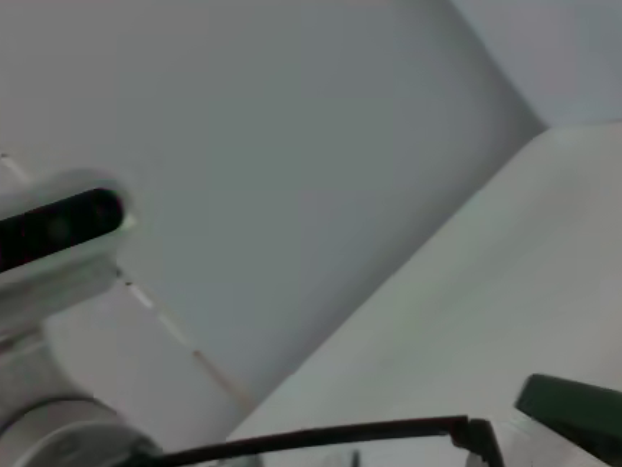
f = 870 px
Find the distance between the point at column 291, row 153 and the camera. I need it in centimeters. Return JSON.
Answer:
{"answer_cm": 77.9}
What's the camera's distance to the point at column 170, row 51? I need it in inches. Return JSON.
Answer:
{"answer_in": 28.9}
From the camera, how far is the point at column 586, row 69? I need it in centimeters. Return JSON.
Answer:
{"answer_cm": 76.2}
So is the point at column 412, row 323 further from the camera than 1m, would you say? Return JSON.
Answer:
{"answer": false}
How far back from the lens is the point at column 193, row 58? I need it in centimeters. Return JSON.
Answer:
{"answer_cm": 74.0}
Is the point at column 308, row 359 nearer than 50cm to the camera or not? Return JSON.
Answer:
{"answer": false}
